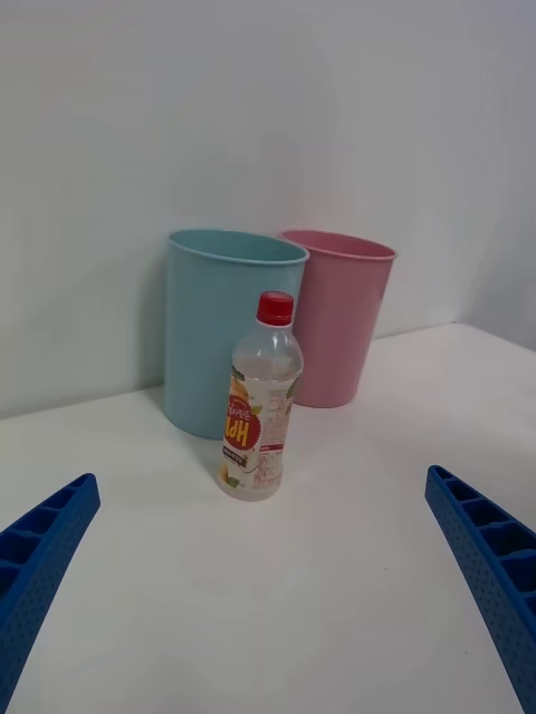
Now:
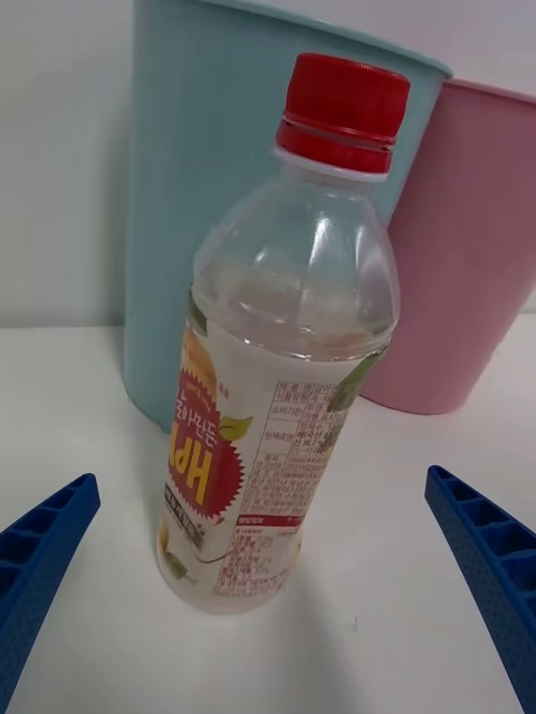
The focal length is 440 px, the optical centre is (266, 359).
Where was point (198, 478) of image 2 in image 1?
[242, 435]
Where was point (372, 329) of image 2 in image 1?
[296, 368]
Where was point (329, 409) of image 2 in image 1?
[287, 398]
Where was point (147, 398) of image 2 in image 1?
[187, 422]
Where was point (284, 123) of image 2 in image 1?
[259, 313]
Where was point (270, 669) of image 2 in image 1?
[282, 513]
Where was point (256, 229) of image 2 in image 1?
[255, 344]
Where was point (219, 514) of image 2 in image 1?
[253, 447]
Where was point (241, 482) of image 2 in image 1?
[260, 431]
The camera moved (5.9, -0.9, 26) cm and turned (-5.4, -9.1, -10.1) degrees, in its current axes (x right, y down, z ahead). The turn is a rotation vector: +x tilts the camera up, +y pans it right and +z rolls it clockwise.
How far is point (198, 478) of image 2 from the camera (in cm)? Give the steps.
Same point in image 1: (242, 435)
Lens distortion: small
Without the rotation = (242, 435) rotated by (5.4, 9.1, 10.1) degrees = (302, 394)
Disparity in x = 302 - 198 = 104 px
Pixels from centre = 302 - 266 = 36 px
Depth = (focal length × move right - pixels from centre × move ahead) / disparity = (440 × 5.9 - 36 × 26) / 104 = (2596 - 936) / 104 = 1660 / 104 = 16.0 cm
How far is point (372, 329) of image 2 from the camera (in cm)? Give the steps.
Same point in image 1: (296, 368)
Lens distortion: small
Without the rotation = (296, 368) rotated by (5.4, 9.1, 10.1) degrees = (369, 338)
Disparity in y = 338 - 329 = 9 px, too small to triangulate
Estimated depth ≈ 12.6 cm
